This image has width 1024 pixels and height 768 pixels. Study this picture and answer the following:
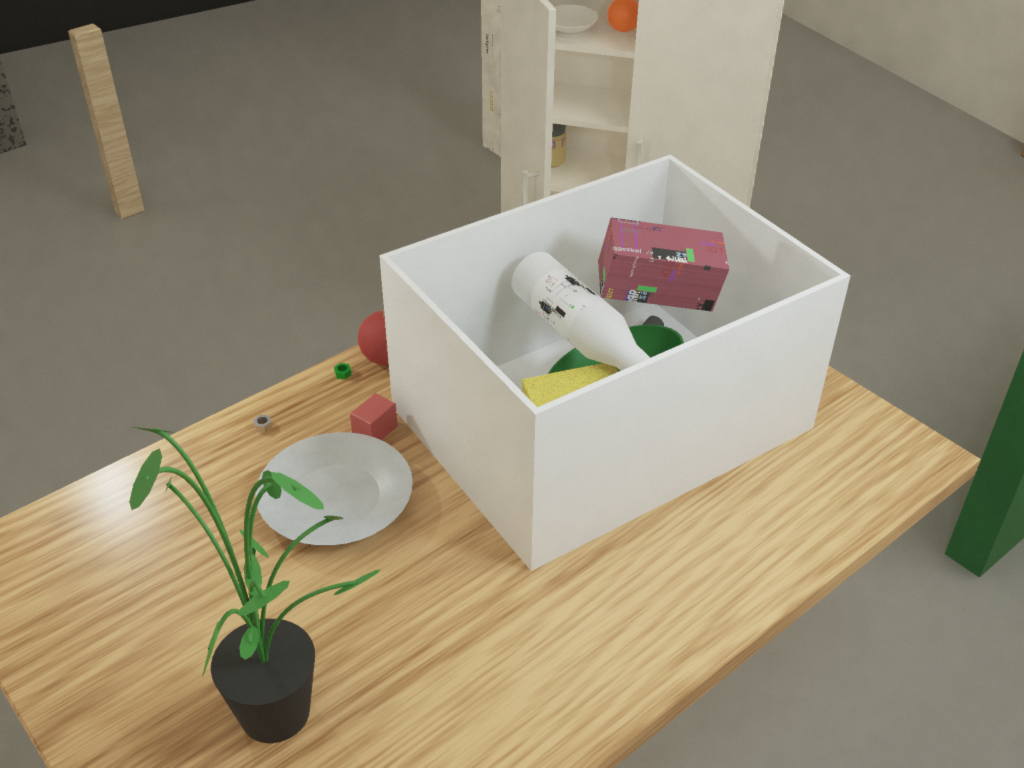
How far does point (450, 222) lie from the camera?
3.086 metres

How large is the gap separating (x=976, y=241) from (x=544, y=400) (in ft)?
7.315

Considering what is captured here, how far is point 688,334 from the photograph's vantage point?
4.837 ft

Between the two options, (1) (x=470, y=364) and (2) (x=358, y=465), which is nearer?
(1) (x=470, y=364)

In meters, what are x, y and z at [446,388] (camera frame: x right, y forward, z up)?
(-0.069, 1.199, -0.005)

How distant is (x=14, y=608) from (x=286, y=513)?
282 mm

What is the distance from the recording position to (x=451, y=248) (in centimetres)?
126.9

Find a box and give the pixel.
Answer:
[662,264]

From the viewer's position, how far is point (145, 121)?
3.501 meters

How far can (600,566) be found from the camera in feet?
3.892

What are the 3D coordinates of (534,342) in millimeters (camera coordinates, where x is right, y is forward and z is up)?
(28, 1438, 52)

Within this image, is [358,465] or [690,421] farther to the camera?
[358,465]

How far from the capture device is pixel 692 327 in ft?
4.828

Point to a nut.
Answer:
[262,426]

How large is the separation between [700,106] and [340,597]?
1.525 meters

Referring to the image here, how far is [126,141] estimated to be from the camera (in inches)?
117.04

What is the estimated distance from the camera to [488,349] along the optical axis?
4.584ft

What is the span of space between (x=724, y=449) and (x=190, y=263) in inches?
79.46
